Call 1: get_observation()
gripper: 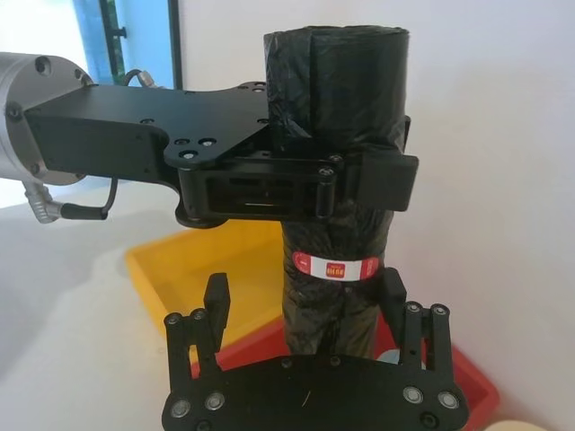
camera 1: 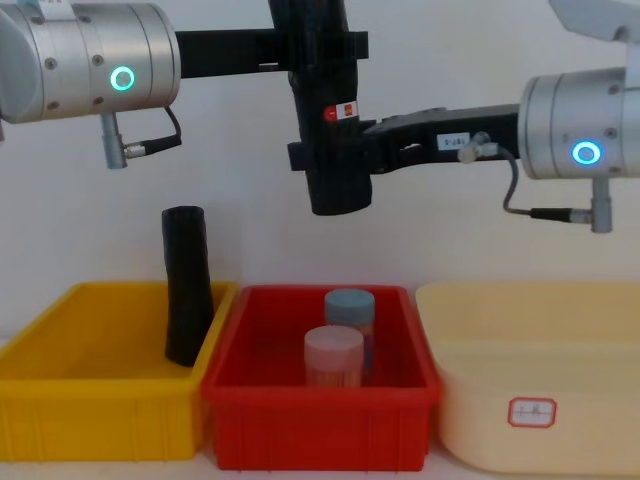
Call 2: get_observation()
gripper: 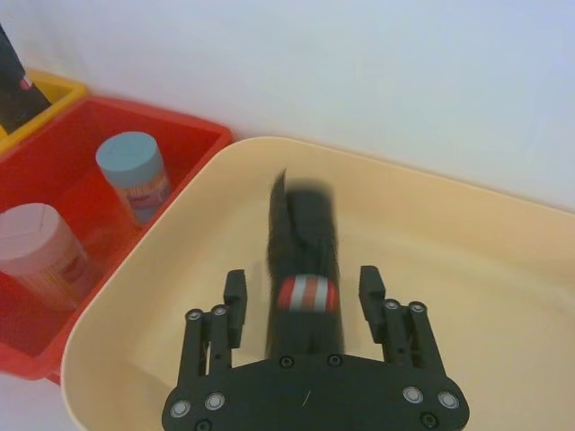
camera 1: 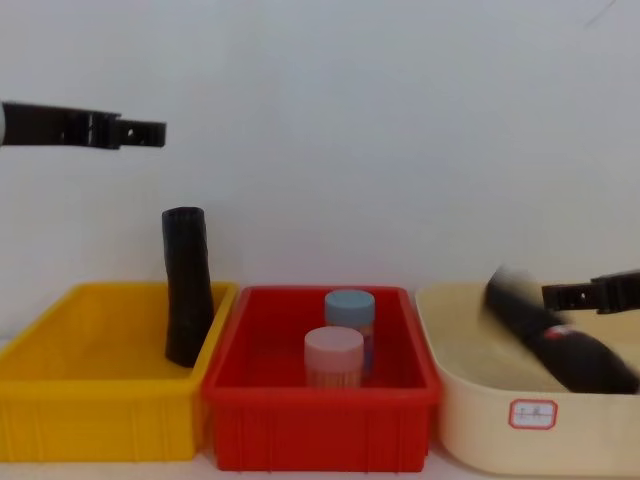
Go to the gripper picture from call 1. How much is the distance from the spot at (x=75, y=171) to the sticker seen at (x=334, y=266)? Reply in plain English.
0.113 m
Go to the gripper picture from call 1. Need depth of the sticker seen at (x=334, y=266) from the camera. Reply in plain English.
Somewhere near 0.140 m.
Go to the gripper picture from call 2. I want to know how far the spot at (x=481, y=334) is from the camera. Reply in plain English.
The depth is 0.276 m.
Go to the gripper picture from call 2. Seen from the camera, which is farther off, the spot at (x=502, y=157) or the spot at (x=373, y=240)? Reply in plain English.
The spot at (x=373, y=240) is the farther one.
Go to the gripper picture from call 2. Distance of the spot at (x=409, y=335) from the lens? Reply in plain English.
The camera is 0.141 m from the spot at (x=409, y=335).
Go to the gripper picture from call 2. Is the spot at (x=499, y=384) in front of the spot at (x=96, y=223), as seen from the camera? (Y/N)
Y
